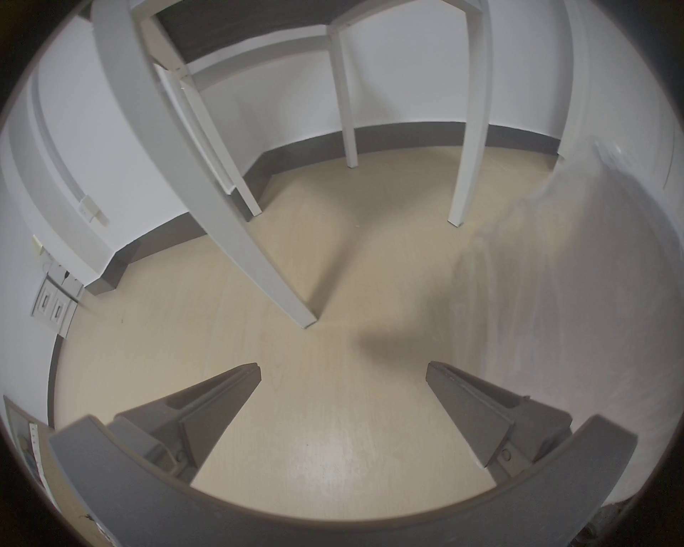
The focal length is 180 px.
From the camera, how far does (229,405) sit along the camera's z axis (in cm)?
6.3

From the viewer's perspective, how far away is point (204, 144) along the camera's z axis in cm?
29.2

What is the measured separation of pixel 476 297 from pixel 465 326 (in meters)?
0.050

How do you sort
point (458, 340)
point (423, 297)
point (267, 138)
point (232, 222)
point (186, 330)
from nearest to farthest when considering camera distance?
point (232, 222) < point (458, 340) < point (423, 297) < point (186, 330) < point (267, 138)

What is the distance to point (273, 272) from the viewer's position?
165 millimetres

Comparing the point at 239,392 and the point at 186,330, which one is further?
the point at 186,330

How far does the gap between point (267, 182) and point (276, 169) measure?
7.0 centimetres

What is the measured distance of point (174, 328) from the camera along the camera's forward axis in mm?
310

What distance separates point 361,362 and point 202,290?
0.368 m

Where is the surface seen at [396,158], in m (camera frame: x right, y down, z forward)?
(0.180, -0.374, 0.524)

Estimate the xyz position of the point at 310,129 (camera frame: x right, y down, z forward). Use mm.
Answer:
(-101, -482, 511)

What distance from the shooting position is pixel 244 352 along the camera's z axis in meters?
0.258

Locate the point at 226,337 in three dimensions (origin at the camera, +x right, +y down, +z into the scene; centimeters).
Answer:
(-19.7, 10.8, 27.8)

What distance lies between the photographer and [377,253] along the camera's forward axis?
12.54 inches

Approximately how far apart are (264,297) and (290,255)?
99mm

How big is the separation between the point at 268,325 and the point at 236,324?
0.068m

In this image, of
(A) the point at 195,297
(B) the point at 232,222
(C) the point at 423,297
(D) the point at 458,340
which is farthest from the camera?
(A) the point at 195,297

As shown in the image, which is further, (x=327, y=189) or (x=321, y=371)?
(x=327, y=189)

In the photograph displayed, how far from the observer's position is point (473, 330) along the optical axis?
0.698 feet

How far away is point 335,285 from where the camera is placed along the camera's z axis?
11.74 inches

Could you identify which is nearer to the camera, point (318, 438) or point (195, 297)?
point (318, 438)

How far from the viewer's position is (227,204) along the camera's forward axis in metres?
0.108

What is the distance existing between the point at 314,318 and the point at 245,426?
187 millimetres
